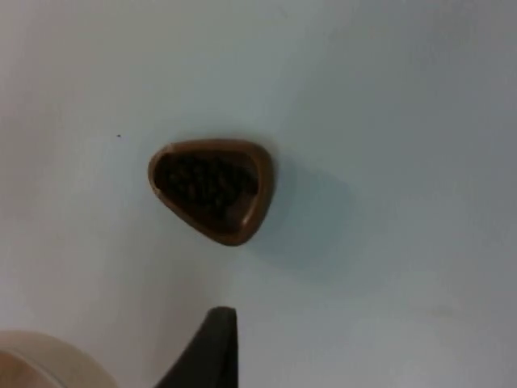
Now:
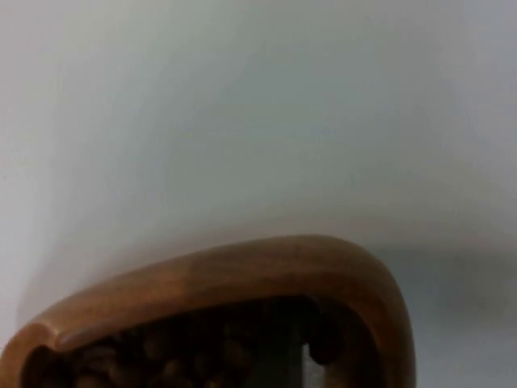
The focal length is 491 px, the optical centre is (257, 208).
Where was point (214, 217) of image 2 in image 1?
[229, 136]
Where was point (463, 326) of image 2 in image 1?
[301, 193]
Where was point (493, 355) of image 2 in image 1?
[310, 206]
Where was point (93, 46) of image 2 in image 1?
[209, 76]
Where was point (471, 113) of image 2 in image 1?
[317, 120]
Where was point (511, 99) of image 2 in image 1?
[330, 118]
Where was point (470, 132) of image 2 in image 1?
[315, 126]
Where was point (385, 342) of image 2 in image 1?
[264, 174]
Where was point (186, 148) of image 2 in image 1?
[227, 112]
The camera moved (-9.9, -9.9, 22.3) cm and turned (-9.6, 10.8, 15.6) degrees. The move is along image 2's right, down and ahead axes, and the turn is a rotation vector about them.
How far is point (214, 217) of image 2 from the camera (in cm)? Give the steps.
Match in image 1: (229, 136)
Lens distortion: small
Corrected for the turn = (229, 136) rotated by (9.6, -10.8, -15.6) degrees = (100, 70)
Disparity in y = 70 - 217 = -147 px
Pixels from centre = 70 - 208 = -138 px
Depth = (focal length * move down - pixels from centre * move ahead) / disparity = (491 * (-9.9) - (-138) * 22.3) / (-147) = (-4860.9 - (-3077.4)) / (-147) = -1783.5 / (-147) = 12.1 cm
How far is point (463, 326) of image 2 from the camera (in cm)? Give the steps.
Match in image 1: (301, 193)
Lens distortion: small
Corrected for the turn = (301, 193) rotated by (9.6, -10.8, -15.6) degrees = (192, 111)
Disparity in x = 192 - 463 = -271 px
Pixels from centre = 192 - 257 = -65 px
Depth = (focal length * move right - pixels from centre * move ahead) / disparity = (491 * (-9.9) - (-65) * 22.3) / (-271) = (-4860.9 - (-1449.5)) / (-271) = -3411.4 / (-271) = 12.6 cm
